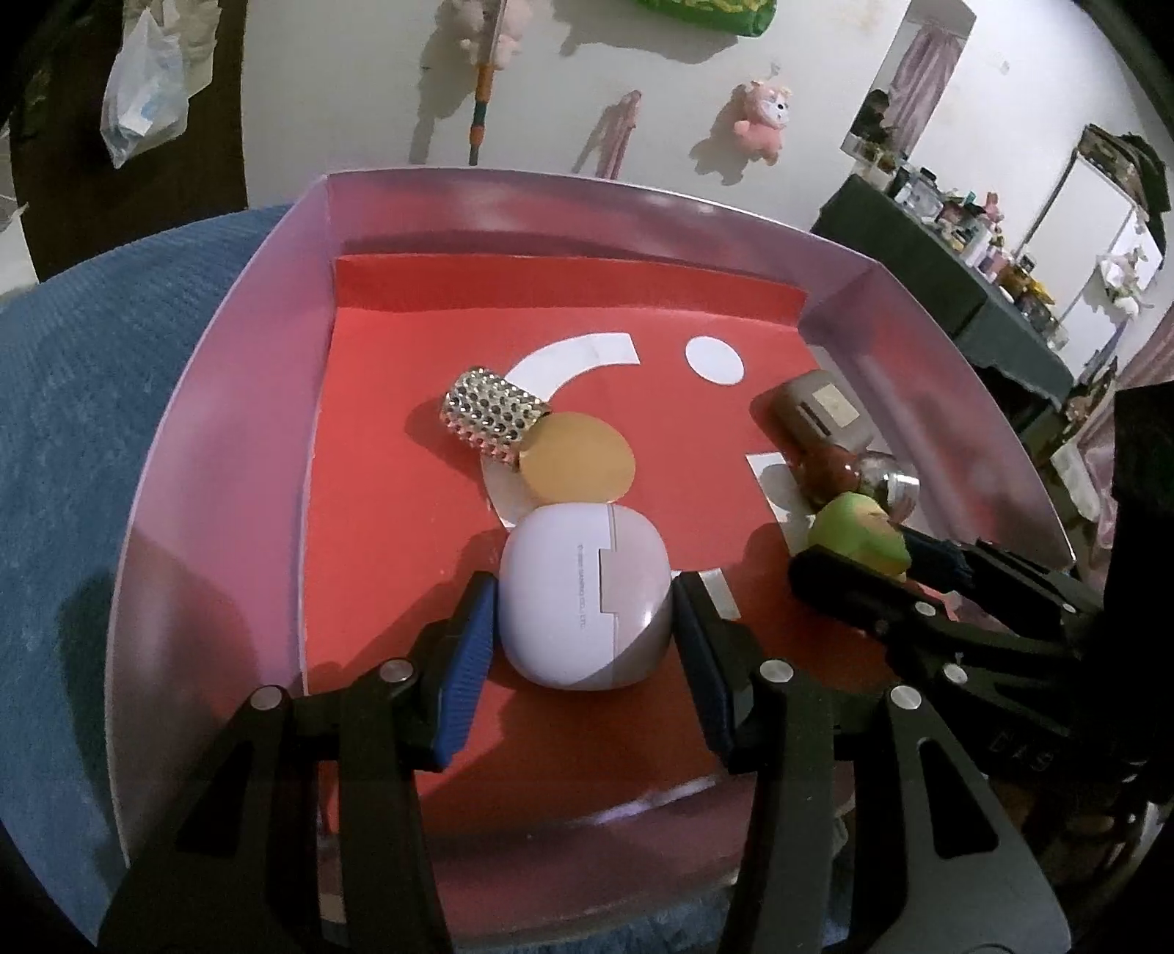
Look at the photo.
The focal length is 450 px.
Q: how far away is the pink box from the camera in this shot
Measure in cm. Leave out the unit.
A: 7.9
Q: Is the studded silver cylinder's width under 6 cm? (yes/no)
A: yes
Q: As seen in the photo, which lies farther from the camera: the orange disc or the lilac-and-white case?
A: orange disc
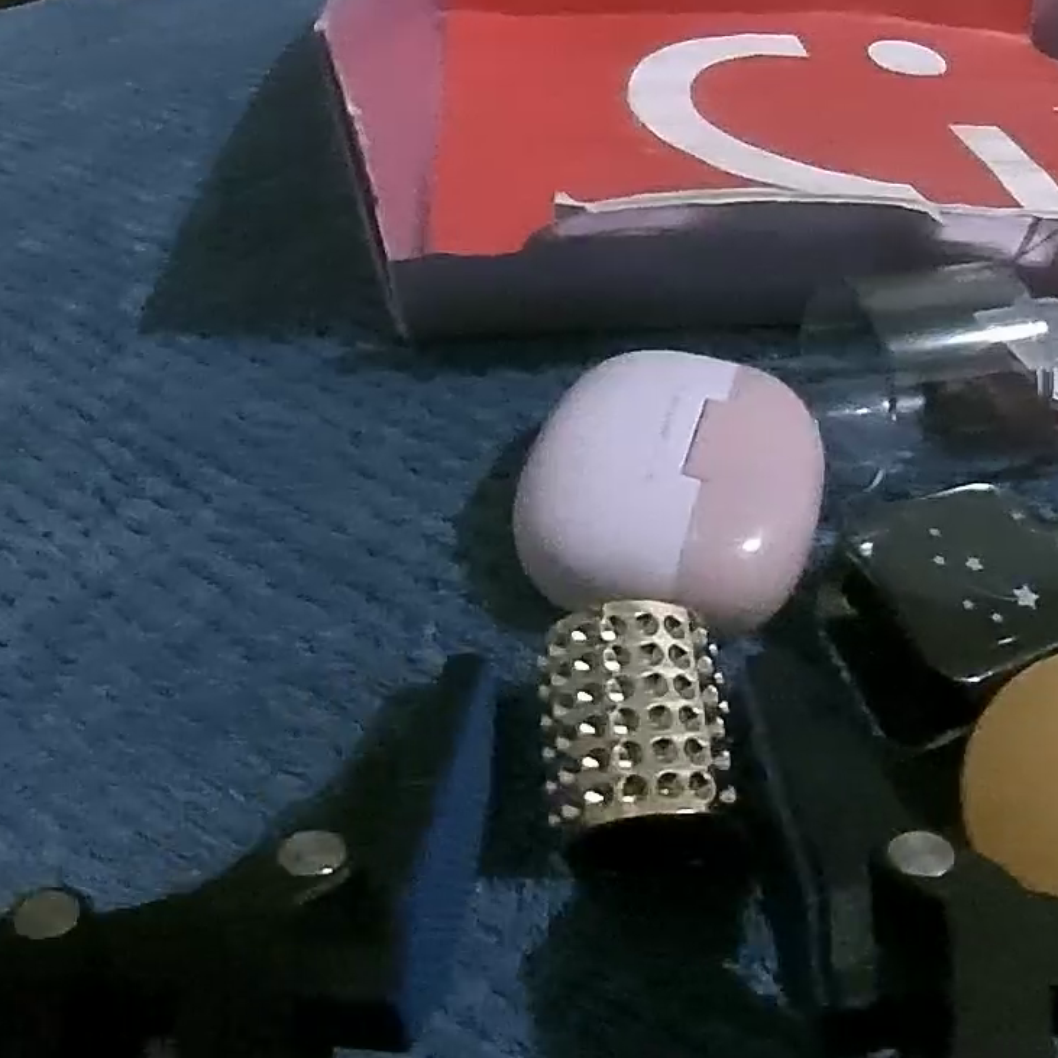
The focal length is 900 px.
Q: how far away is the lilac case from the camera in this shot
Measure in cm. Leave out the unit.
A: 12.7
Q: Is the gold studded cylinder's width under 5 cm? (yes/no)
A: yes
